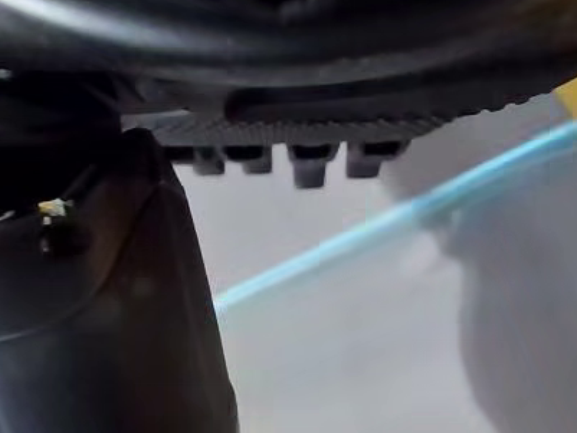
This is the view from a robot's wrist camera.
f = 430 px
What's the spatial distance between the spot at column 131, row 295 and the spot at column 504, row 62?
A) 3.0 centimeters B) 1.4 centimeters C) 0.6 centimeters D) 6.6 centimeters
D) 6.6 centimeters
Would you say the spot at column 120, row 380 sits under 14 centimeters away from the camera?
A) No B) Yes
B) Yes
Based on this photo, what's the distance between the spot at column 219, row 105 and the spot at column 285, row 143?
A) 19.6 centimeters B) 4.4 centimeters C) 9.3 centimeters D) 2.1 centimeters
D) 2.1 centimeters
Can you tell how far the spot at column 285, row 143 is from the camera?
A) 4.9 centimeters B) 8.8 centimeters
B) 8.8 centimeters
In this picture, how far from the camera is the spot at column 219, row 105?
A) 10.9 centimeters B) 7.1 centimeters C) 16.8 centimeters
B) 7.1 centimeters
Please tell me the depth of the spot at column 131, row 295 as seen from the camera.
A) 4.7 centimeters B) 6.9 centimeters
B) 6.9 centimeters
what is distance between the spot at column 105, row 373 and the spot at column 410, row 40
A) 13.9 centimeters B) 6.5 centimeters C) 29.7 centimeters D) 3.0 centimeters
B) 6.5 centimeters
